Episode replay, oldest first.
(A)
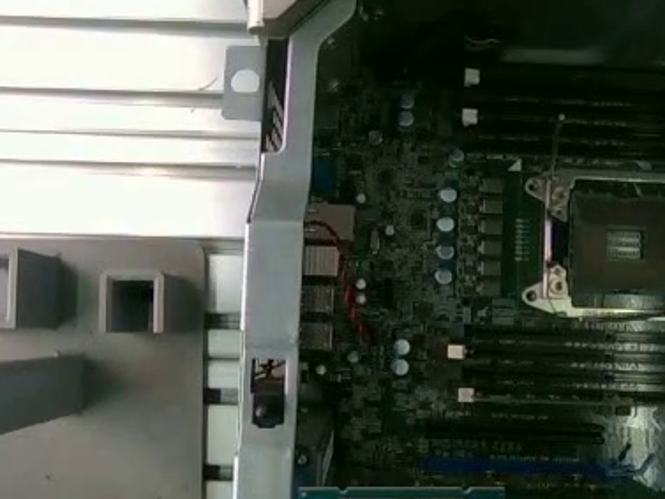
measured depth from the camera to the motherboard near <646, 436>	33.6 cm.
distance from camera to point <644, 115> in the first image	35.2 cm.
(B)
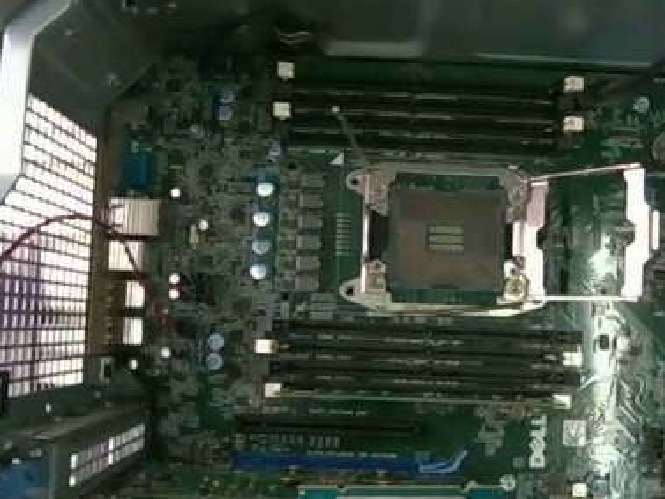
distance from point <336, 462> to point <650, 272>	18.2 cm.
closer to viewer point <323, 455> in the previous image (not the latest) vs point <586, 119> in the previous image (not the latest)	Point <323, 455> in the previous image (not the latest).
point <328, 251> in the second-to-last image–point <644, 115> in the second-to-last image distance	17.8 cm.
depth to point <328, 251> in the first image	32.6 cm.
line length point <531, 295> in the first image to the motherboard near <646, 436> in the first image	9.2 cm.
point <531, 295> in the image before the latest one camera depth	34.5 cm.
